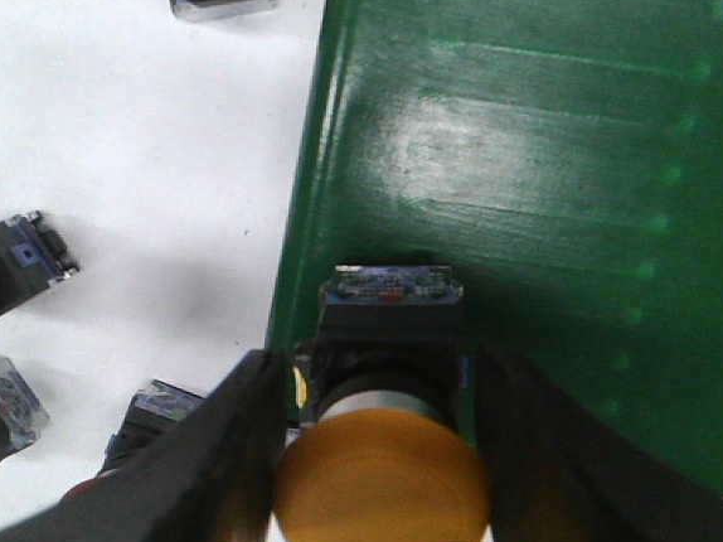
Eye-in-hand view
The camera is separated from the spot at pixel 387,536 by 10.5 centimetres.
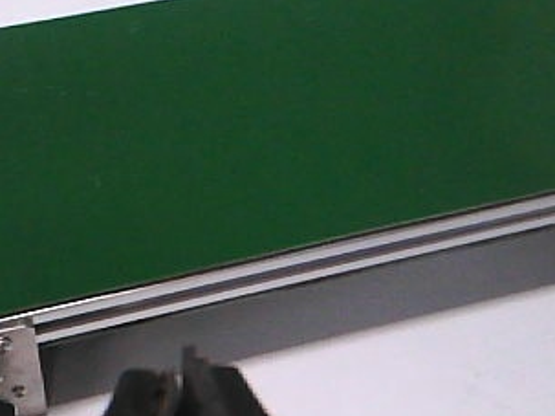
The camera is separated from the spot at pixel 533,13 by 42.4 centimetres.
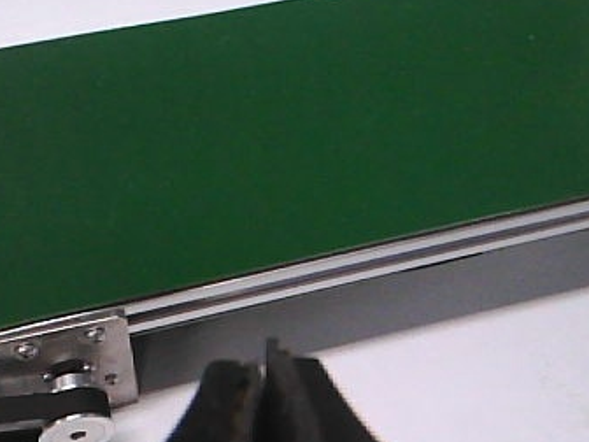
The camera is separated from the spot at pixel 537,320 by 39.1 centimetres.
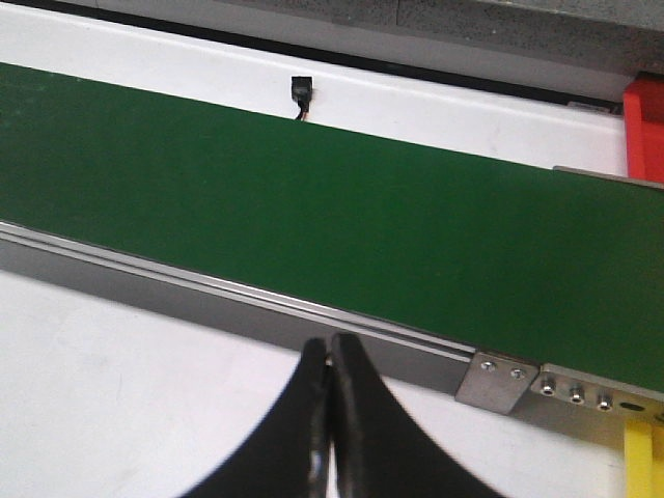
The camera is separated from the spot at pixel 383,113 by 50.3 centimetres.
